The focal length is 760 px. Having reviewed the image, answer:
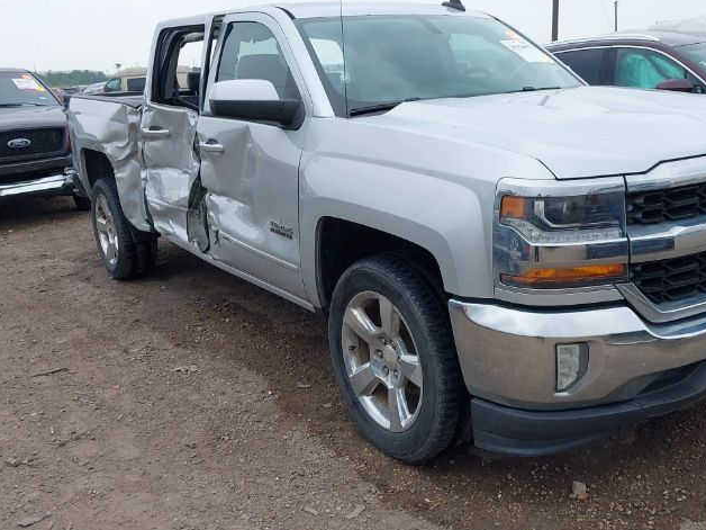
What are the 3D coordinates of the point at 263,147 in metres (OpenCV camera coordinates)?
(-0.42, -0.55, 3.60)

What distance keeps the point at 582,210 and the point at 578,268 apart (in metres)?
0.18

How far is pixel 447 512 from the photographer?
110 inches

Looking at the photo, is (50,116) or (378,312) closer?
(378,312)

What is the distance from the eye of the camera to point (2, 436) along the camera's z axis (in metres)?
3.68

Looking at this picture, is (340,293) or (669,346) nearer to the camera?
(669,346)

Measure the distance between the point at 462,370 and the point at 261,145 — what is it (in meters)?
1.60

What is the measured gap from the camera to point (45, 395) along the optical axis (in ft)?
13.4

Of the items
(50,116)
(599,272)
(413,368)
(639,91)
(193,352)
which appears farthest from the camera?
(50,116)

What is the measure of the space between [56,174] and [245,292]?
4.77 m

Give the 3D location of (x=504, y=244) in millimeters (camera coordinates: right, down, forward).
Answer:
(479, -64, 2372)

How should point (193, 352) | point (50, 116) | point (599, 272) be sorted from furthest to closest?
point (50, 116)
point (193, 352)
point (599, 272)

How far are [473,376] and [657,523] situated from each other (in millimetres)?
841

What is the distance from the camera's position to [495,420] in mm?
2545

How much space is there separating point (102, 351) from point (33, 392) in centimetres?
55

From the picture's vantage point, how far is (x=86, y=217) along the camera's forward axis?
29.9ft

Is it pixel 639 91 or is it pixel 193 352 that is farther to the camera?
pixel 193 352

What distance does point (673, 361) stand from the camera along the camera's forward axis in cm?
241

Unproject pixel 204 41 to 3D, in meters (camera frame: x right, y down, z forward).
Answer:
(-0.86, -1.29, 4.40)

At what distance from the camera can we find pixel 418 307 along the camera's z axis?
2734mm

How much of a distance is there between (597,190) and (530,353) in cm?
55

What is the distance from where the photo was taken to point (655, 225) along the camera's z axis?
2362 mm

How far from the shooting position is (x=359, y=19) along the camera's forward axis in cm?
381
